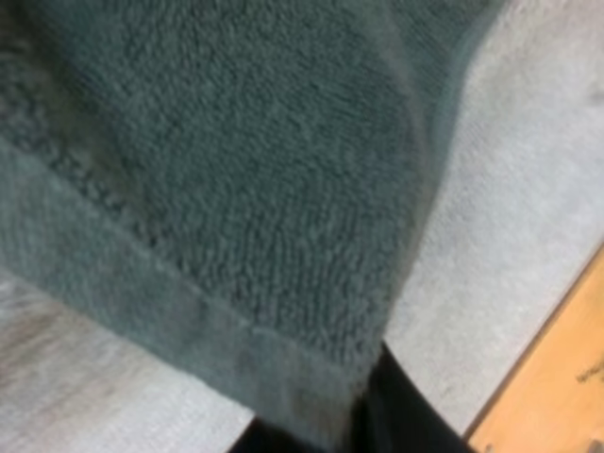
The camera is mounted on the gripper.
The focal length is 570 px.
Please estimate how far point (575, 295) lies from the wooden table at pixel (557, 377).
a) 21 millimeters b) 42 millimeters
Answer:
b
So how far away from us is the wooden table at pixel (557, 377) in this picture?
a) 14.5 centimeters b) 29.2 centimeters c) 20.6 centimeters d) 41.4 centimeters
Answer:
b
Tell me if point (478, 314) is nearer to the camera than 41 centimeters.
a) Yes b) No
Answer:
a
